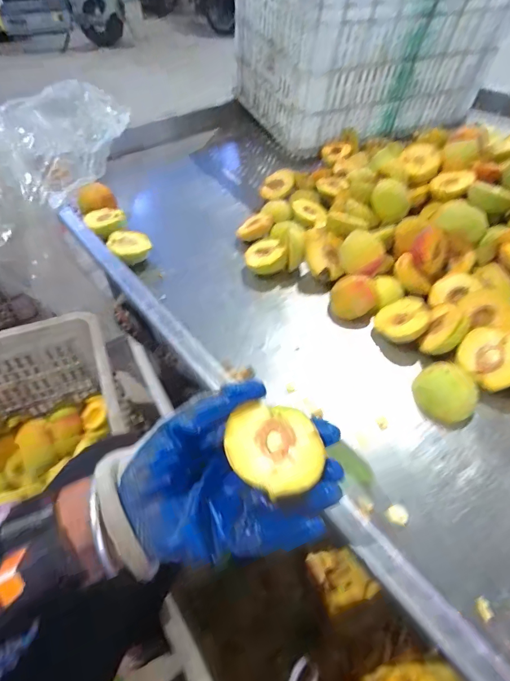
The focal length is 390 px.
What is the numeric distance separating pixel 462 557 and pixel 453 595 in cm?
3.1

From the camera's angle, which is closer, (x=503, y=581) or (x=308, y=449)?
(x=308, y=449)

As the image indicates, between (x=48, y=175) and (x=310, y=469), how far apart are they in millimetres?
663

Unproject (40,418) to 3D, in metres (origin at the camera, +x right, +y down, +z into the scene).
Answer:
(-0.427, 0.155, 0.772)

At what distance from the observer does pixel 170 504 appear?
9.66 inches

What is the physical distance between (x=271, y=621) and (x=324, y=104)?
89.7 cm

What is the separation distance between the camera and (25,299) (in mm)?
916

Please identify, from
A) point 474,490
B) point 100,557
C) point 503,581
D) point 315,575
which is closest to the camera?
point 100,557

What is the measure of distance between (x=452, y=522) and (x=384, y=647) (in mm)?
353

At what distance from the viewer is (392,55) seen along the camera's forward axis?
0.775 m

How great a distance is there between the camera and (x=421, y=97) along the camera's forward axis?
88.0cm

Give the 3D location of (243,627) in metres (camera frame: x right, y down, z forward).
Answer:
(-0.015, 0.399, 0.542)

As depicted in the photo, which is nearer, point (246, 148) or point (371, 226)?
point (371, 226)

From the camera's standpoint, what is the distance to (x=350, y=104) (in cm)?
81.1

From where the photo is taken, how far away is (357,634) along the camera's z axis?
564 mm

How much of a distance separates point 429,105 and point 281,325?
2.508 feet

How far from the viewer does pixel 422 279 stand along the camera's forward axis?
1.691ft

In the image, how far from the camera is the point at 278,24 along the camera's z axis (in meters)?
0.768

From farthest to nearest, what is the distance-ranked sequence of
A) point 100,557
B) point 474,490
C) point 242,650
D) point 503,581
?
point 242,650
point 474,490
point 503,581
point 100,557

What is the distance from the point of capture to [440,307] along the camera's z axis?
463 millimetres

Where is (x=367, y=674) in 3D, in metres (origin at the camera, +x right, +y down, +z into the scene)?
(0.155, 0.458, 0.533)

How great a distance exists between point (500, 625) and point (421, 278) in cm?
37.3

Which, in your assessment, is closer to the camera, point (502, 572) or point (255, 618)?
point (502, 572)
